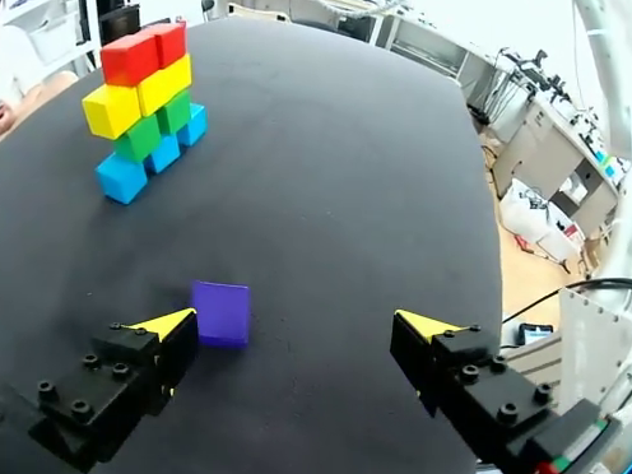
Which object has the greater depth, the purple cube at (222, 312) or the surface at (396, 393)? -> The surface at (396, 393).
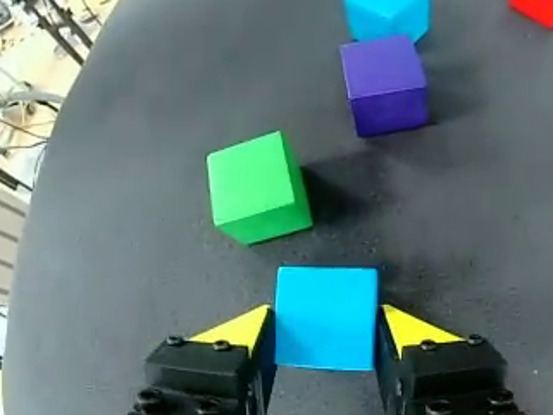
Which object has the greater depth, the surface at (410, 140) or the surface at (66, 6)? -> The surface at (66, 6).
